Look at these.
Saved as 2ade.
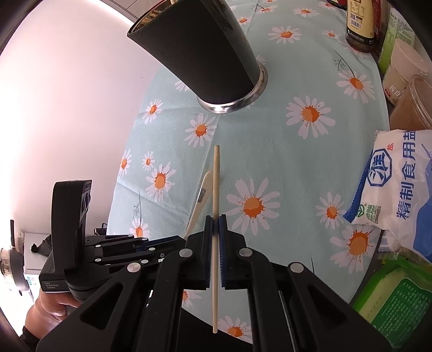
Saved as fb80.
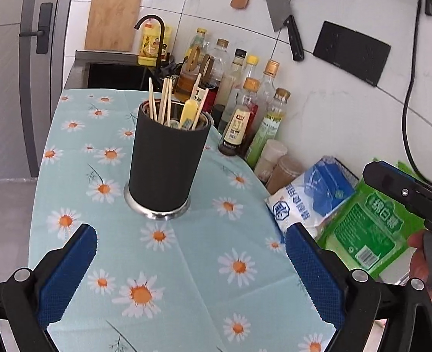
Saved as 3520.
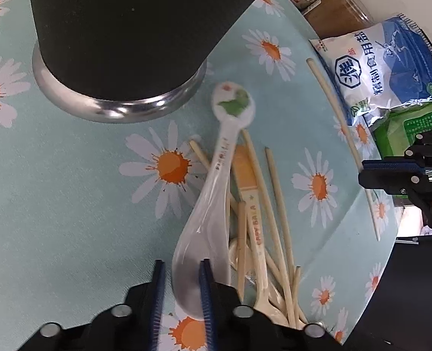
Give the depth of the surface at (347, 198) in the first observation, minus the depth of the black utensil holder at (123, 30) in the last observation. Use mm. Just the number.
66
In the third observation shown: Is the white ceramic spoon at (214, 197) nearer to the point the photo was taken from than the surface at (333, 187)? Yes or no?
Yes.
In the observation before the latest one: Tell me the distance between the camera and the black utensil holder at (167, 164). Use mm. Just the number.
323
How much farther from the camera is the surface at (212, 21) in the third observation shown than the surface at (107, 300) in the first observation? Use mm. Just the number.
36
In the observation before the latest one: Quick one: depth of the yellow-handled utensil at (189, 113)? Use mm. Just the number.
289
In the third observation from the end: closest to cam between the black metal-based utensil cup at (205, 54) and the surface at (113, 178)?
black metal-based utensil cup at (205, 54)
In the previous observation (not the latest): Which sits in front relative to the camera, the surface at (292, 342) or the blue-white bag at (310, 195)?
surface at (292, 342)
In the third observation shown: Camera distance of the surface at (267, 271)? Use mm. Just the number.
155
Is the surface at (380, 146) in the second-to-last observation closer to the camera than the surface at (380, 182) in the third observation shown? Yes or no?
No.
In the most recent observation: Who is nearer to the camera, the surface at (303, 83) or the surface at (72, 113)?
surface at (72, 113)
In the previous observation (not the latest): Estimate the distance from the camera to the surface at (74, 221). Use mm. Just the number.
314
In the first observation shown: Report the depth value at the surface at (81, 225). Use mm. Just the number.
109
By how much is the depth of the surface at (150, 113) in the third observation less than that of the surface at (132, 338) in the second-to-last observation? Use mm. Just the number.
84
